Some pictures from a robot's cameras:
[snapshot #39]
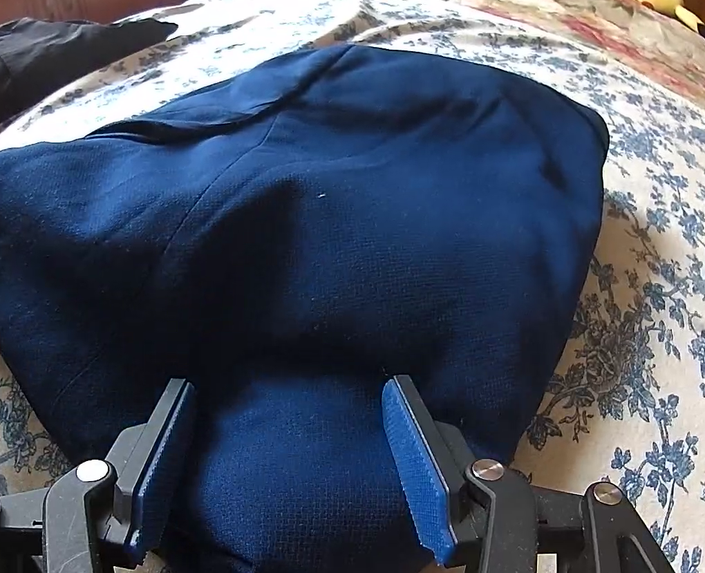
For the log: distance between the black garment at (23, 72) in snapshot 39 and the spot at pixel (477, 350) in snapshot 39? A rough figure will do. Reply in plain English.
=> I get 49 cm.
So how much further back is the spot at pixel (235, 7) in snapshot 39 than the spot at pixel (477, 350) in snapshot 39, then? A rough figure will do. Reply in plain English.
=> Looks like 44 cm.
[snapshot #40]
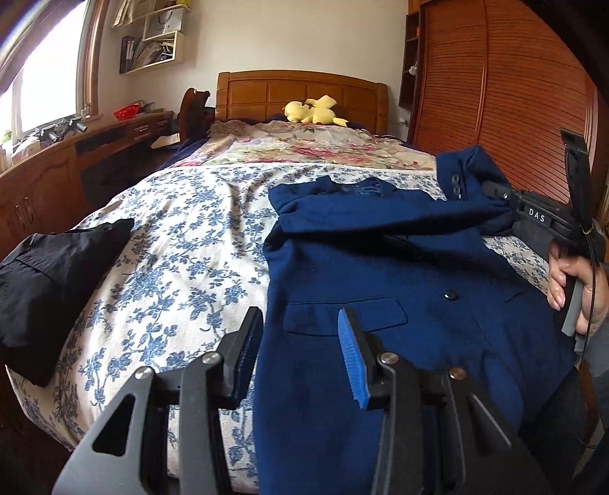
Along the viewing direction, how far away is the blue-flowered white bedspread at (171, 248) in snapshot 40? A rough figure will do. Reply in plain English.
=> Close to 35 cm.
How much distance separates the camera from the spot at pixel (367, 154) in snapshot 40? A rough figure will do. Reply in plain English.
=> 110 cm or so.
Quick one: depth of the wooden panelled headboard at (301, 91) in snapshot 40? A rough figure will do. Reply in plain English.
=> 158 cm from the camera.
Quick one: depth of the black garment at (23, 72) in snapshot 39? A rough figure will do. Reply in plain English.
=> The black garment at (23, 72) in snapshot 39 sits about 31 cm away.
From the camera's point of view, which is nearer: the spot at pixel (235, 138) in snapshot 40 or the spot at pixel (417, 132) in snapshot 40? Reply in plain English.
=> Looks like the spot at pixel (235, 138) in snapshot 40.
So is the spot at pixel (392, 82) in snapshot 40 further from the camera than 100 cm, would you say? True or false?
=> True.
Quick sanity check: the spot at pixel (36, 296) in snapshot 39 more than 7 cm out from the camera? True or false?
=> True.
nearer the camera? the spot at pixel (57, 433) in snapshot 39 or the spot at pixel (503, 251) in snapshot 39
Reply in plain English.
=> The spot at pixel (57, 433) in snapshot 39, by the look of it.
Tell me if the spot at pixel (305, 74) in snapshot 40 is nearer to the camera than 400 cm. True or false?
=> True.
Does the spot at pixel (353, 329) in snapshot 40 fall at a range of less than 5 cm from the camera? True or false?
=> False.
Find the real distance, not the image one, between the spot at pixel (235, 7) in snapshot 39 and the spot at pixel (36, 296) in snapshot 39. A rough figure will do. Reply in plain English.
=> I'd say 66 cm.
